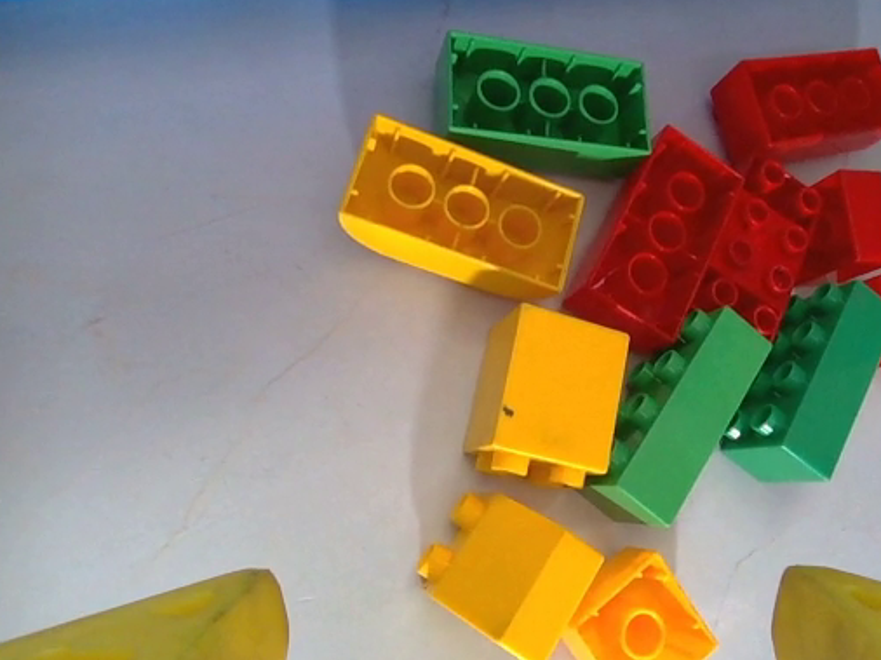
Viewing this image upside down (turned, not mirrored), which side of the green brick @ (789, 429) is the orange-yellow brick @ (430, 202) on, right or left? right
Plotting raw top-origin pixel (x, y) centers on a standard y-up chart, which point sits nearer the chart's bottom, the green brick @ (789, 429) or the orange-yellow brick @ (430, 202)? the orange-yellow brick
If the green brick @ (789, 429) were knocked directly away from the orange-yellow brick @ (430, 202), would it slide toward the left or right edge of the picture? right
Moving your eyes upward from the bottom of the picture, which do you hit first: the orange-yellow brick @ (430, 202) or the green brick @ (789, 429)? the green brick
